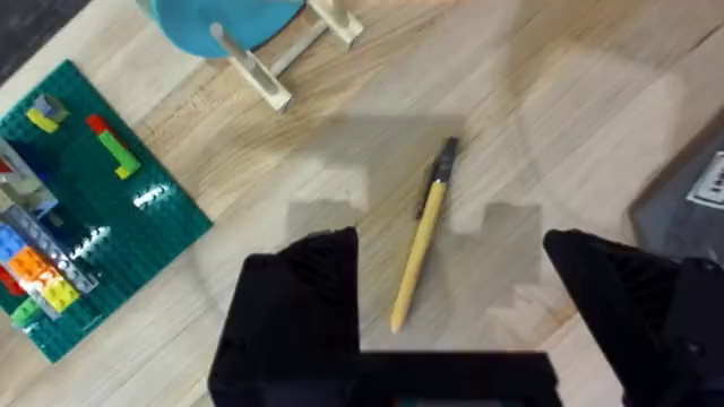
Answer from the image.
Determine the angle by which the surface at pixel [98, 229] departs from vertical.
89 deg.

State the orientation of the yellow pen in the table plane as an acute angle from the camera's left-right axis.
74 deg.

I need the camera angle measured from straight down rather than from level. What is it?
2 deg.

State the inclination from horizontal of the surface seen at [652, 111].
0 deg.

